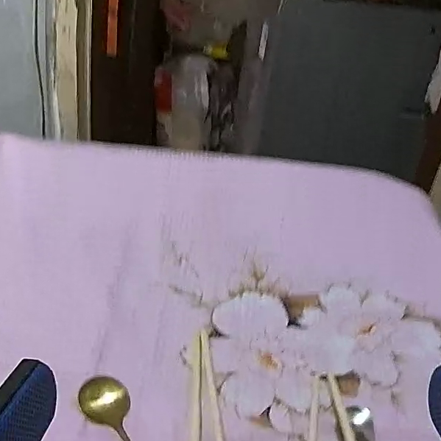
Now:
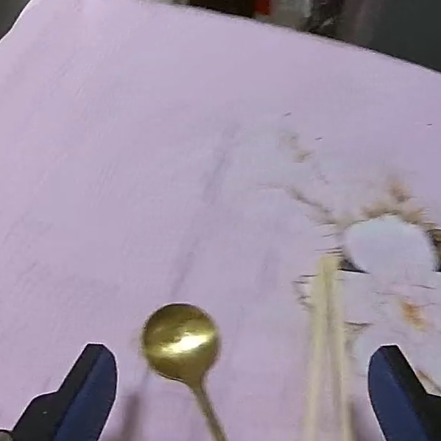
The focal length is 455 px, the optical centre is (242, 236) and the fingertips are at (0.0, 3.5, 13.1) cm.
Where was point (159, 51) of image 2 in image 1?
[67, 190]
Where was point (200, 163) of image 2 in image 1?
[105, 275]
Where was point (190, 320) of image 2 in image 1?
[108, 383]
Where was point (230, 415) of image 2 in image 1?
out of view
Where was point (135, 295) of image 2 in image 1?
[70, 375]
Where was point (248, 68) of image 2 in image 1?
[136, 194]
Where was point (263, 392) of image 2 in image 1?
[161, 426]
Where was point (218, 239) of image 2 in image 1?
[122, 329]
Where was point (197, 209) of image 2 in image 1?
[106, 311]
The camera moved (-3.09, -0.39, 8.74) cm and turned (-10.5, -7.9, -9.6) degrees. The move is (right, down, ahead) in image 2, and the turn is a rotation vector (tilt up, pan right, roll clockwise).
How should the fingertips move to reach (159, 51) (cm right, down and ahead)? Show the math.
Match in image 1: (67, 190)
Lens distortion: too large to triangulate
Depth ≈ 29.0 cm
Right of the camera ≈ -5.7 cm
Down from the camera ≈ -12.7 cm
From the fingertips = (right, down, depth) - fingertips = (-5.7, -12.7, 29.0) - (0.0, 3.5, 13.1) = (-5.7, -16.2, 15.9) cm
Between the fingers? no
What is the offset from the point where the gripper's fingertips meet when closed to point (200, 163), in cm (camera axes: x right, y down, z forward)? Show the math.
Match in image 1: (105, 275)
Lens distortion: too large to triangulate
Depth ≈ 23.1 cm
Right of the camera = (x - centre x) × depth / focal length = (200 - 242) × 23.1 / 455 = -2.1 cm
Down from the camera = (y - centre y) × depth / focal length = (163 - 236) × 23.1 / 455 = -3.7 cm
From the fingertips = (right, down, depth) - fingertips = (-2.1, -3.7, 23.1) - (0.0, 3.5, 13.1) = (-2.1, -7.2, 10.0) cm
Between the fingers? no
